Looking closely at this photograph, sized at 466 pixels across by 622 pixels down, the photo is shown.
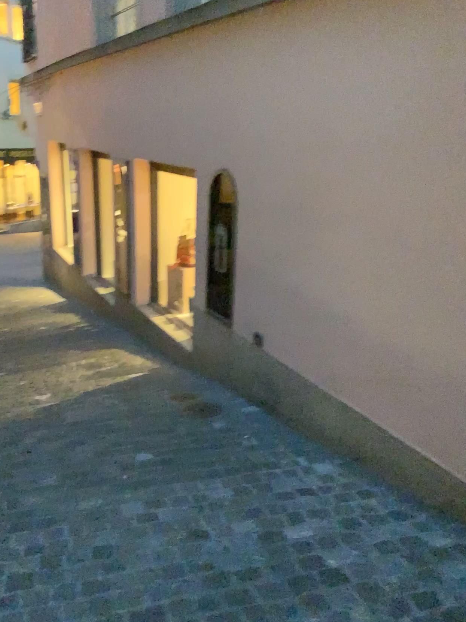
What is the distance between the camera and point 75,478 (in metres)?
2.91

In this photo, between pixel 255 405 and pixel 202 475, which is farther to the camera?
pixel 255 405

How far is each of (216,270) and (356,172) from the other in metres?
1.81

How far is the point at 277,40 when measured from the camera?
3.42m

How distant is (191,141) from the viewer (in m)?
4.75

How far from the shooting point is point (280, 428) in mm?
3543

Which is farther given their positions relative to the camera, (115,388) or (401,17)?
(115,388)

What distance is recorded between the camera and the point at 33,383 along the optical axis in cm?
446

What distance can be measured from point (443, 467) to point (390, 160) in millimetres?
1356

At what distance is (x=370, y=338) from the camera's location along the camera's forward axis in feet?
9.62

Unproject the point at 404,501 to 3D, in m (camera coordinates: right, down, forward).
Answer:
(0.75, 0.83, 2.63)

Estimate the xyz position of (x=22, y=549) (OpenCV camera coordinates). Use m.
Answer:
(-0.82, 0.92, 2.31)

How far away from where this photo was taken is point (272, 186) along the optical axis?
11.9 ft

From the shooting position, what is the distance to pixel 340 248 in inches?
121

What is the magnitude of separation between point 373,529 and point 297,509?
329mm

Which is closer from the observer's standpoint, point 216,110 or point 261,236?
point 261,236

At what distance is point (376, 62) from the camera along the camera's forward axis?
2.69m

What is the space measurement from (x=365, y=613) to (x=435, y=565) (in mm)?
391

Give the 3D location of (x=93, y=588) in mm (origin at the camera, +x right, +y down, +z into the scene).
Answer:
(-485, 959, 2066)

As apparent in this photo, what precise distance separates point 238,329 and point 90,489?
1.79 meters

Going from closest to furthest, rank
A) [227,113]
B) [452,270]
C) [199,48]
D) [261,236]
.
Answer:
[452,270]
[261,236]
[227,113]
[199,48]

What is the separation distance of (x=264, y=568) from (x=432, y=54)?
209 centimetres

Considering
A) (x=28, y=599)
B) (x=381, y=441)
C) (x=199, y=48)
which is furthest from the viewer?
(x=199, y=48)
